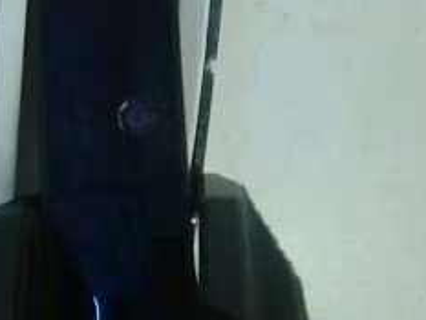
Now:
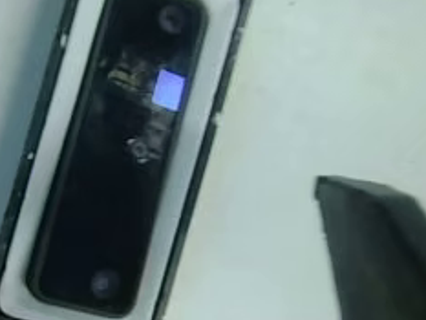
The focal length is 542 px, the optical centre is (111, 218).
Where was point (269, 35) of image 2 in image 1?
out of view
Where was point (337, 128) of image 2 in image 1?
[364, 33]
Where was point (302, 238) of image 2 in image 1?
[335, 178]
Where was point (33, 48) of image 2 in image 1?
out of view
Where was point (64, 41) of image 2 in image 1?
out of view
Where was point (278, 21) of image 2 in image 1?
out of view
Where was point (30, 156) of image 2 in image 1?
out of view
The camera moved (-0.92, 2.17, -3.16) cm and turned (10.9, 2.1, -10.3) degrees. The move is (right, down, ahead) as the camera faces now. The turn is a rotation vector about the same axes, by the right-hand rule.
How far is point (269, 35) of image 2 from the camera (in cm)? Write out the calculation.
Same point in image 1: out of view, so can't triangulate
Depth: about 17.8 cm
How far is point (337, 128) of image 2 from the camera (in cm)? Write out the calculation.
Same point in image 1: (364, 33)
Lens distortion: small
With the camera's turn undone = (364, 33) rotated by (-10.9, -2.1, 10.3) degrees = (350, 187)
Shift in y = 187 - 128 = 59 px
Pixels from centre = 187 - 218 = -31 px
Depth = (focal length * move down - pixels from centre * move ahead) / shift = (542 * 2.17 - (-31) * (-3.16)) / 59 = (1176.14 - 97.96) / 59 = 1078.18 / 59 = 18.3 cm
